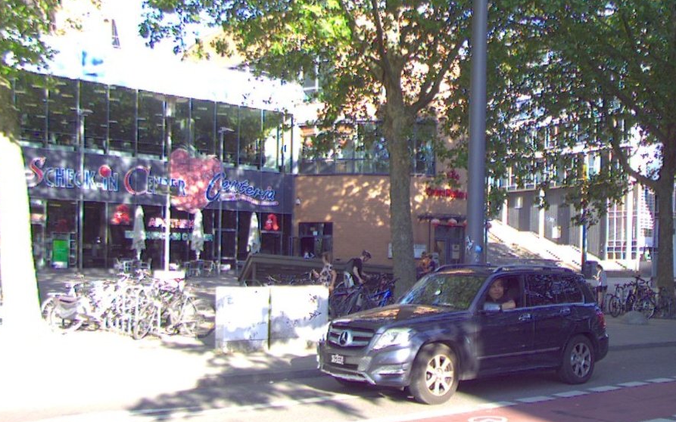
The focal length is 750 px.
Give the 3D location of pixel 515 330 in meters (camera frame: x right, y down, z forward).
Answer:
(2.30, 1.48, 9.45)

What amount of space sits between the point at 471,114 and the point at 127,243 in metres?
30.2

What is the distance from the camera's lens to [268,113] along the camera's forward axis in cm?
2156

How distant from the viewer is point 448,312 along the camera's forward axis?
29.8 feet

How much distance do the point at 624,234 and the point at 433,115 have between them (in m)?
58.4

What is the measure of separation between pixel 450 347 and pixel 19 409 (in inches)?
186

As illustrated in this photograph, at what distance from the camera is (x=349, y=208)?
45464mm

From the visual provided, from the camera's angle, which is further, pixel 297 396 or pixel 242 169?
pixel 242 169

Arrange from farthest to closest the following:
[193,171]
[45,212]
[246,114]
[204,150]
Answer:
1. [204,150]
2. [246,114]
3. [193,171]
4. [45,212]

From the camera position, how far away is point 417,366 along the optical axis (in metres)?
8.42

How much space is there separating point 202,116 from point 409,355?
4377cm

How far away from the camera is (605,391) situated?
9330 millimetres

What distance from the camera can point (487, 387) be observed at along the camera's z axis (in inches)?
379

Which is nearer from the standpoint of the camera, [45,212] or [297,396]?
[297,396]

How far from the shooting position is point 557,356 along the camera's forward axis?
10.0 m

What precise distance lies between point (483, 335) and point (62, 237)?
115 ft

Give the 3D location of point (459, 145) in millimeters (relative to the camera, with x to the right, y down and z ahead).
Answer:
(2984, -1518, 18228)

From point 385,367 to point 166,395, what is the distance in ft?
8.54

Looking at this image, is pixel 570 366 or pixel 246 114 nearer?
pixel 570 366

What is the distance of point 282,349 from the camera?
12.3m

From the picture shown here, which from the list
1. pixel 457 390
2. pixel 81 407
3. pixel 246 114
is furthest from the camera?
pixel 246 114

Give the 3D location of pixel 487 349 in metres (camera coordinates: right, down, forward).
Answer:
(1.85, 1.64, 9.05)

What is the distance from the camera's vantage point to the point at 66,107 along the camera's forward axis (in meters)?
49.2
